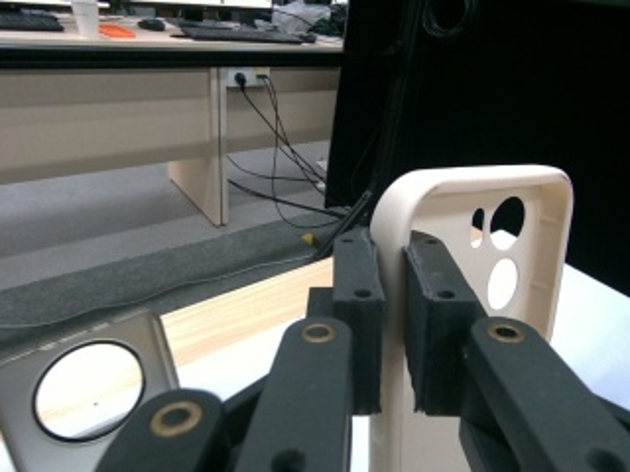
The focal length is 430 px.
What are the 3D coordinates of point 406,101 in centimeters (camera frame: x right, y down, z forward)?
(30.9, -45.3, 141.6)

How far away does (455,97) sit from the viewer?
1306 millimetres

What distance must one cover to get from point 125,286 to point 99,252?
0.247 meters

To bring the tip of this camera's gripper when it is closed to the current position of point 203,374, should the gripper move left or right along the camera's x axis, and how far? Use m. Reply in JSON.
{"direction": "left", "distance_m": 0.119}

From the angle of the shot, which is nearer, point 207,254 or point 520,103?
point 520,103

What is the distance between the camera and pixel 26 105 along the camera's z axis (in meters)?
1.319

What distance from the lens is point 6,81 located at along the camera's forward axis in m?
1.269

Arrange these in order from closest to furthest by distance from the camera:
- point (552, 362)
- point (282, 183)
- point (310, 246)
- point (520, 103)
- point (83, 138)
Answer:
1. point (552, 362)
2. point (520, 103)
3. point (83, 138)
4. point (310, 246)
5. point (282, 183)

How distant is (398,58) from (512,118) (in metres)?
0.438

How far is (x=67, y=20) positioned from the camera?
4.770ft

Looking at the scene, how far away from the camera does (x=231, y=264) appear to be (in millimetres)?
1666

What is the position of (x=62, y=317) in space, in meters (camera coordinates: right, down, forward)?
(-0.776, 0.253, 1.378)

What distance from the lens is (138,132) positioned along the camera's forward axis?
1527mm

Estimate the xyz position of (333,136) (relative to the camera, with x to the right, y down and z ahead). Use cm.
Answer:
(7.3, -36.9, 158.9)

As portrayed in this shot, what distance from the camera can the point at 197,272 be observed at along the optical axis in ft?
5.298

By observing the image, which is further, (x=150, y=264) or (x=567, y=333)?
(x=150, y=264)

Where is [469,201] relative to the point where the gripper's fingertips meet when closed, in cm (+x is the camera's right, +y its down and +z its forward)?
(3.5, -2.0, 3.3)

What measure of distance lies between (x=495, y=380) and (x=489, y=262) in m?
0.106

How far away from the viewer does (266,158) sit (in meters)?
2.422

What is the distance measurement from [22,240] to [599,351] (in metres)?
1.895

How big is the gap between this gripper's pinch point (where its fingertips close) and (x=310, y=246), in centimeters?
169.2

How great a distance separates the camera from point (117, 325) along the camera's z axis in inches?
9.33

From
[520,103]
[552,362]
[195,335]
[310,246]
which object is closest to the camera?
[552,362]

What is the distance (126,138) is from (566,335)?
147.1 centimetres

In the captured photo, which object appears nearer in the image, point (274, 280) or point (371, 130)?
point (274, 280)

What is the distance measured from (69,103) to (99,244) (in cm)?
56.2

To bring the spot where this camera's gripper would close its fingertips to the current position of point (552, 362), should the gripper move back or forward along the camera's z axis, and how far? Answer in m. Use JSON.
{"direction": "back", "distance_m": 0.051}
